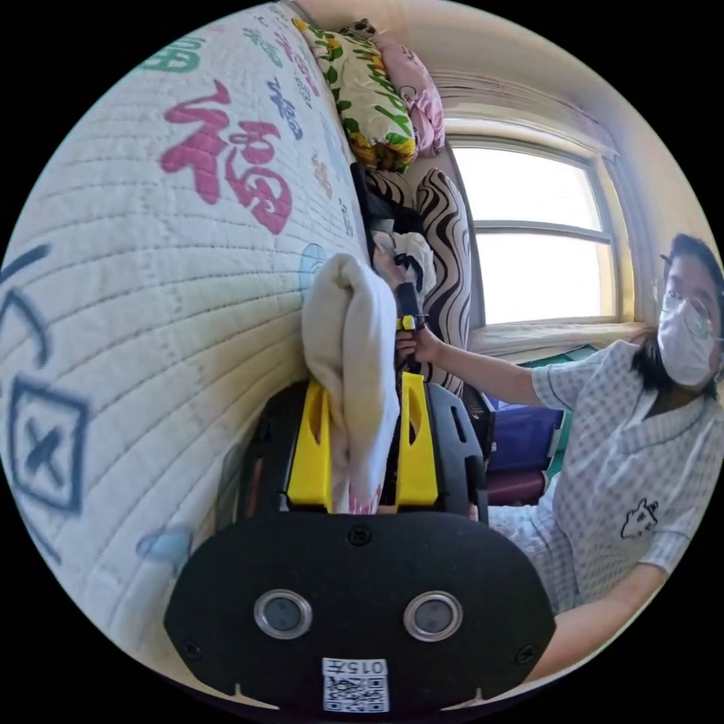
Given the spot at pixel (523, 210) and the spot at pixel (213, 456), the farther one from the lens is the spot at pixel (523, 210).
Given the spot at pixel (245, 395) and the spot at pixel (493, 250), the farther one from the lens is the spot at pixel (493, 250).
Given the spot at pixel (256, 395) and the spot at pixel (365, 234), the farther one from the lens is the spot at pixel (365, 234).
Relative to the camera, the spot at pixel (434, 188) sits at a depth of 0.60 m.
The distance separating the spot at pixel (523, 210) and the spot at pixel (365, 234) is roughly 1.38 m.
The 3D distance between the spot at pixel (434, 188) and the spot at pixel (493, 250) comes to 0.75 m.
